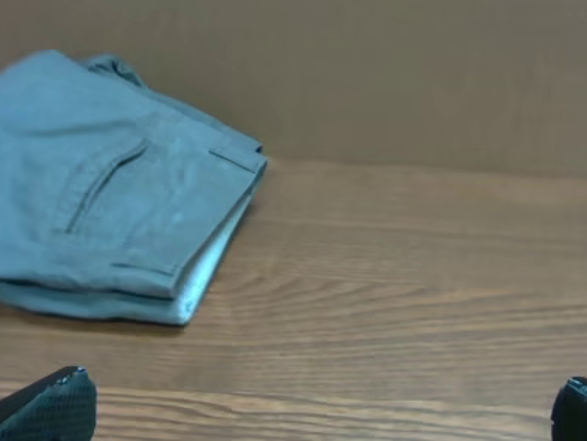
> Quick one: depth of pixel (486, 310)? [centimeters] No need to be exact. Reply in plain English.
Pixel (486, 310) sits 37 cm from the camera.
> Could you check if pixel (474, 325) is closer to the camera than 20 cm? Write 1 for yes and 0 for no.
0
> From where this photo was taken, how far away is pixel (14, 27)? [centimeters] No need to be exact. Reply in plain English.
The estimated depth of pixel (14, 27) from the camera is 56 cm.
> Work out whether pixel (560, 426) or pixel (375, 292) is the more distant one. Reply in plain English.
Of pixel (560, 426) and pixel (375, 292), the one farther from the camera is pixel (375, 292).
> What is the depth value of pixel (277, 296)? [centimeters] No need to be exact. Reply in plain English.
Looking through the camera, pixel (277, 296) is about 38 cm away.
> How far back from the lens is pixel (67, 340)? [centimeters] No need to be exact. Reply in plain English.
From the lens, pixel (67, 340) is about 34 cm away.
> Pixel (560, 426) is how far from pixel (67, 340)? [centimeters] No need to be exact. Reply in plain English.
Pixel (560, 426) lies at a distance from pixel (67, 340) of about 32 cm.
